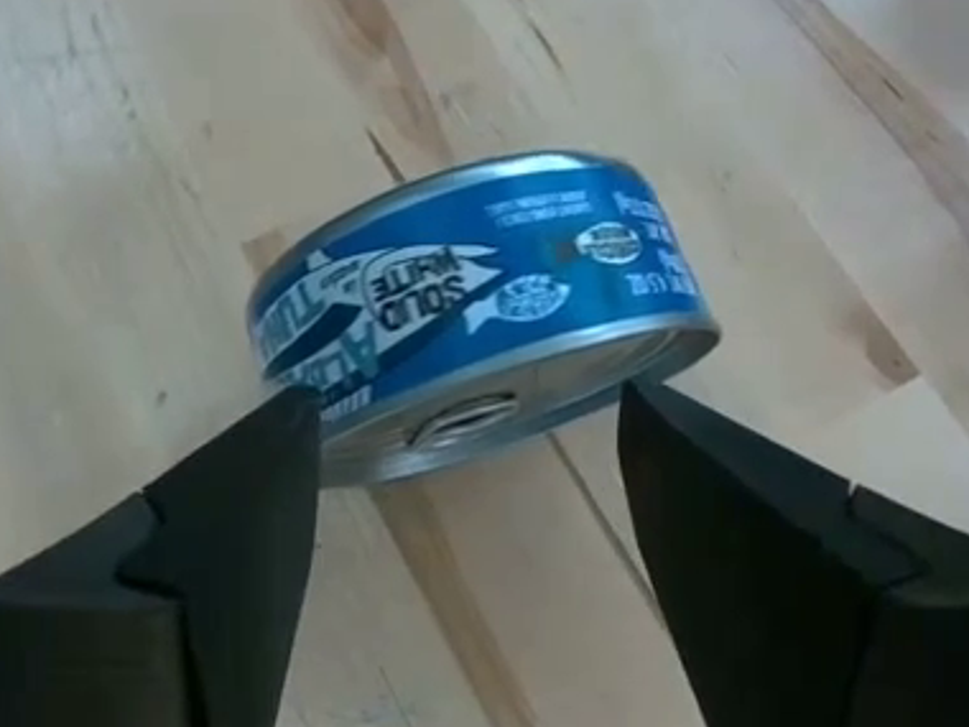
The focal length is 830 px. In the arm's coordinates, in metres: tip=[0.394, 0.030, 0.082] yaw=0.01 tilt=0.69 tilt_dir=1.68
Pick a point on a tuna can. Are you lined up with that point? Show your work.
Tuna can: pixel (467, 309)
Where the gripper would land if it went straight down: (486, 488)
Gap right in the image ≈ -0.003 m
Gap up in the image ≈ 0.017 m
Image right, in the arm's axes = (cos(yaw), sin(yaw)) = (cos(0.01), sin(0.01)) = (1.000, 0.010)
Image up, in the arm's axes = (-sin(yaw), cos(yaw)) = (-0.010, 1.000)
Move = gap right · image right + gap up · image up = -0.003 · (1.000, 0.010) + 0.017 · (-0.010, 1.000) = (-0.003, 0.017) m
Target = tip + move = (0.394, 0.030) + (-0.003, 0.017) = (0.391, 0.047) m
Distance to move = √((-0.003)² + 0.017²) = 0.017 m
Lined up (within 0.02 m)? 0.017 < 0.02, so yes
